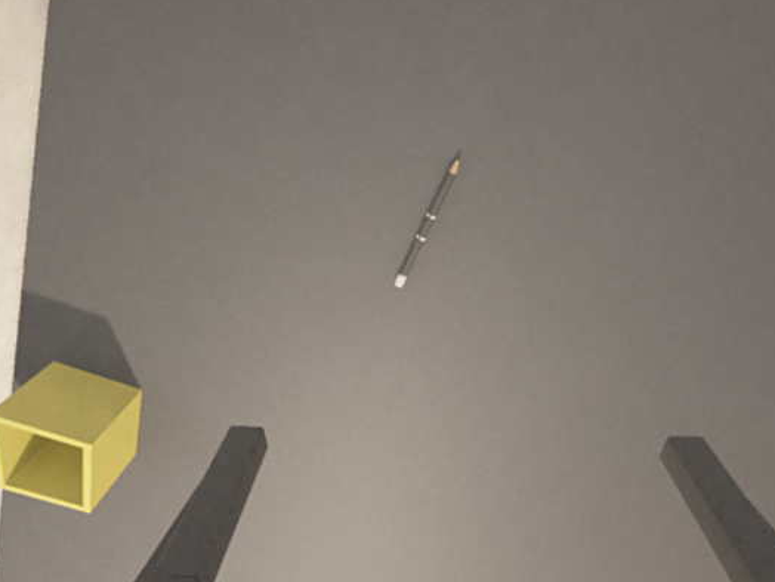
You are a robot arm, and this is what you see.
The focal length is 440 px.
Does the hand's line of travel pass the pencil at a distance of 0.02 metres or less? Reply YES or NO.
NO.
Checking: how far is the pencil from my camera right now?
0.338 metres.
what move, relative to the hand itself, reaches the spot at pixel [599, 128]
Right by 0.111 metres; up by 0.035 metres; forward by 0.257 metres.
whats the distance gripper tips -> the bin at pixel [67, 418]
0.438 metres.
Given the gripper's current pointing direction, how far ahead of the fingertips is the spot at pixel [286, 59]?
0.264 metres.
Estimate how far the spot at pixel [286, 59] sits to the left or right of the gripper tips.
Left by 0.103 metres.
